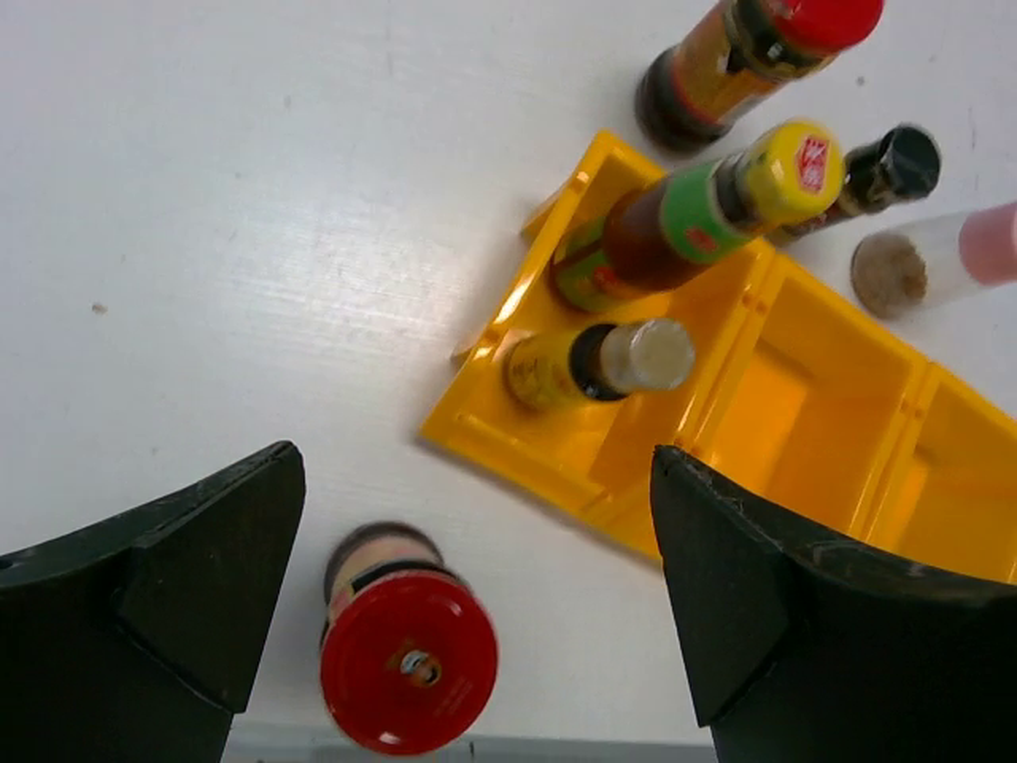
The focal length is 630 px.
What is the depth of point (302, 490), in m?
0.15
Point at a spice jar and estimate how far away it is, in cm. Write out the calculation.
Pixel: (924, 263)
Edge pixels: (927, 219), (950, 299)
Size in pixels = √((950 - 927)² + (299 - 219)²) = 83 px
Real size ≈ 5.4 cm
Distance from the camera = focal length × real size / size in pixels = 630 × 5.4 / 83 = 41.0 cm
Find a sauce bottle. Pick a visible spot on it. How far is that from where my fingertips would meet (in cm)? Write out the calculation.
Where the fingertips would meet: pixel (474, 457), depth ≈ 14.9 cm
Sauce bottle: pixel (665, 231), depth ≈ 26.4 cm
Ahead = object depth - fingertip depth = 26.4 - 14.9 = 11.5 cm
Right of the fingertips ≈ 7.7 cm
Down from the fingertips ≈ -8.3 cm
Distance = √(ahead² + right² + down²) = √(11.5² + 7.7² + (-8.3)²) = 16.1 cm
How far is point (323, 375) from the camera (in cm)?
35.2
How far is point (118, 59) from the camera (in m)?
0.33
